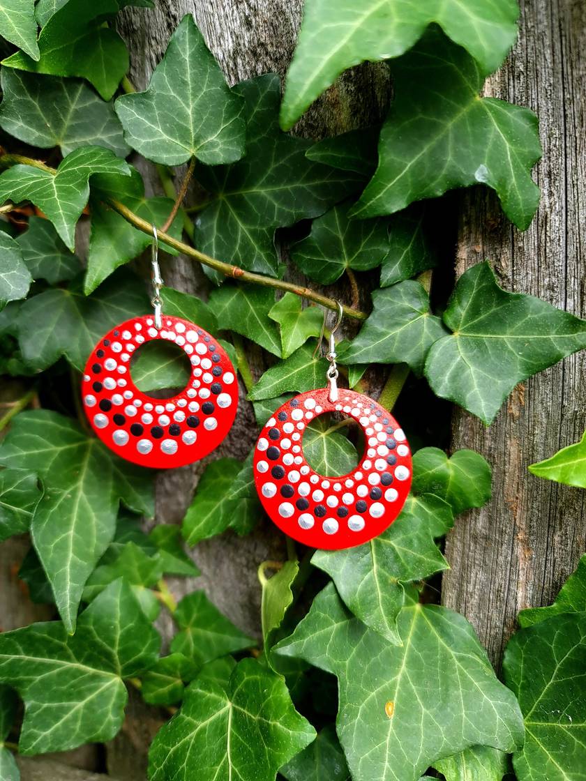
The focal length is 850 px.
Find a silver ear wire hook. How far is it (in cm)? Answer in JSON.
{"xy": [156, 279], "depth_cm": 22.7}
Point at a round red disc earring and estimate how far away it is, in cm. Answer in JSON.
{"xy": [326, 494], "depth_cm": 20.9}
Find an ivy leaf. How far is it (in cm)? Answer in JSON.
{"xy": [264, 186], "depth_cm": 23.1}
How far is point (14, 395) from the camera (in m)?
0.27
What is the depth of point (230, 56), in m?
0.23
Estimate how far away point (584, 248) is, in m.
0.21
